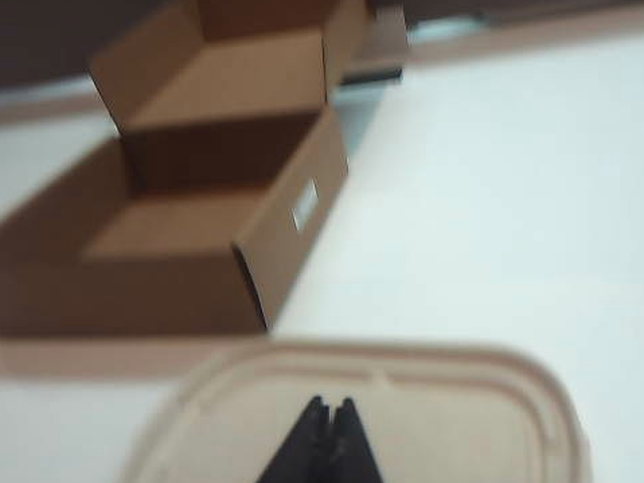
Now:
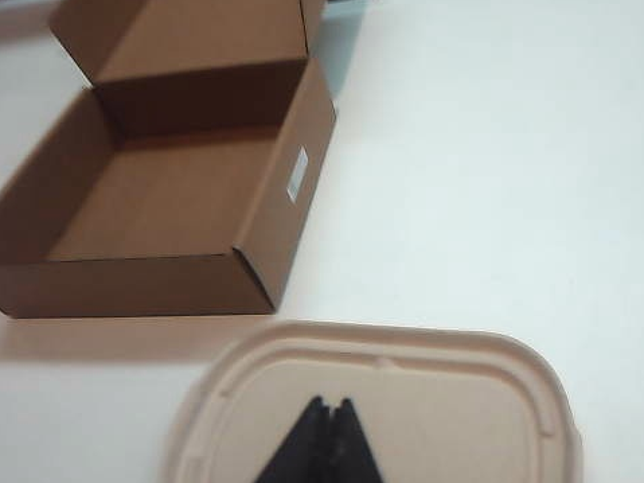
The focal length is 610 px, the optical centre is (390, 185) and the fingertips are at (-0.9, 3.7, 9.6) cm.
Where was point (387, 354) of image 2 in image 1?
[386, 369]
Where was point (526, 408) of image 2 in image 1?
[528, 419]
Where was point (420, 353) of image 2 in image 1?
[420, 368]
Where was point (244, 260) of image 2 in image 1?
[243, 263]
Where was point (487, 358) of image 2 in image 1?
[489, 372]
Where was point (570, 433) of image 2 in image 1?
[577, 439]
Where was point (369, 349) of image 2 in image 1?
[366, 363]
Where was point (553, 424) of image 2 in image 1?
[558, 434]
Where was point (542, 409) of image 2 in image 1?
[546, 419]
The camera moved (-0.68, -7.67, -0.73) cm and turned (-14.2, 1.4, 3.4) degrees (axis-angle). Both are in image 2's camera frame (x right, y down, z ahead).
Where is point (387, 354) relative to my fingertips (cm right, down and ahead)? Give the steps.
In image 1: (386, 369)
Lens distortion: small
Without the rotation = (386, 369) rotated by (14.2, -1.4, -3.4) degrees = (378, 213)
Parallax in y = 213 - 354 = -141 px
Pixels from centre = 213 - 185 = 28 px
Depth = (focal length * move down - pixels from centre * move ahead) / parallax = (610 * (-7.67) - 28 * (-0.73)) / (-141) = (-4678.7 - (-20.44)) / (-141) = -4658.26 / (-141) = 33.0 cm
Right of the camera = (x - centre x) * depth / focal length = (387 - 390) * 33.0 / 610 = -0.2 cm
Down from the camera = (y - centre y) * depth / focal length = (354 - 185) * 33.0 / 610 = 9.1 cm
Offset = (right, down, depth) - fingertips = (-0.2, 9.1, 33.0) - (-0.9, 3.7, 9.6) = (0.7, 5.4, 23.4) cm
Would closing now pinch that exact spot? no
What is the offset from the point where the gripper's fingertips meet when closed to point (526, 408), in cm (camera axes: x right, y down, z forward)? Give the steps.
In image 1: (528, 419)
Lens distortion: small
Without the rotation = (528, 419) rotated by (14.2, -1.4, -3.4) degrees = (513, 249)
Parallax in y = 249 - 408 = -159 px
Pixels from centre = 249 - 185 = 64 px
Depth = (focal length * move down - pixels from centre * move ahead) / parallax = (610 * (-7.67) - 64 * (-0.73)) / (-159) = (-4678.7 - (-46.72)) / (-159) = -4631.98 / (-159) = 29.1 cm
Right of the camera = (x - centre x) * depth / focal length = (526 - 390) * 29.1 / 610 = 6.5 cm
Down from the camera = (y - centre y) * depth / focal length = (408 - 185) * 29.1 / 610 = 10.6 cm
Offset = (right, down, depth) - fingertips = (6.5, 10.6, 29.1) - (-0.9, 3.7, 9.6) = (7.4, 6.9, 19.5) cm
Would closing now pinch that exact spot? no
